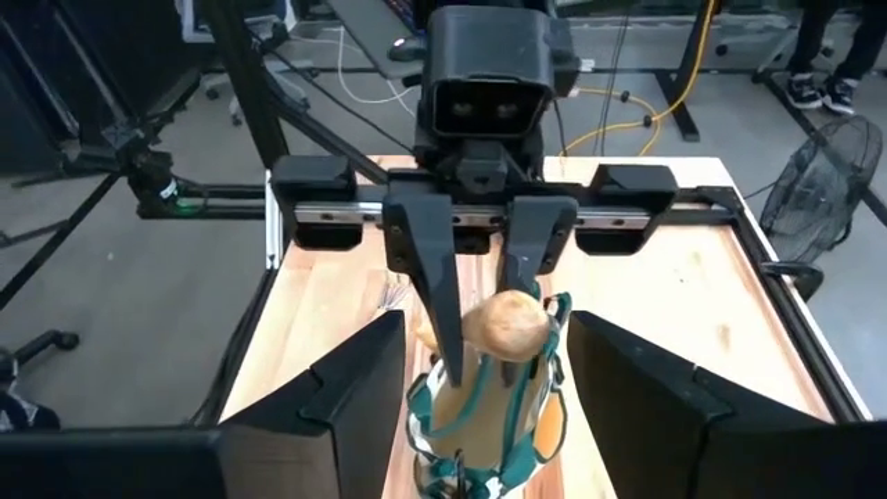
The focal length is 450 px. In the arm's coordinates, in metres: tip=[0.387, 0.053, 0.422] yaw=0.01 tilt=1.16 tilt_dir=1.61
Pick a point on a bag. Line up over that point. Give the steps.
Bag: at (484, 424)
Going straight down, the gripper lands at: (496, 327)
Error right in the image ≈ -0.004 m
Error up in the image ≈ 0.097 m, after correcting for the viewing angle (in raw pixels, the point is below the landing spot)
Image right, in the arm's axes = (cos(yaw), sin(yaw)) = (cos(0.01), sin(0.01)) = (1.000, 0.010)
Image up, in the arm's axes = (-sin(yaw), cos(yaw)) = (-0.010, 1.000)
Move = error right · image right + error up · image up = -0.004 · (1.000, 0.010) + 0.097 · (-0.010, 1.000) = (-0.005, 0.097) m
Goal = tip + move = (0.387, 0.053) + (-0.005, 0.097) = (0.382, 0.150) m
Distance to move = √((-0.005)² + 0.097²) = 0.097 m
Lined up before moving (within 0.02 m)? 0.097 ≥ 0.02, so no
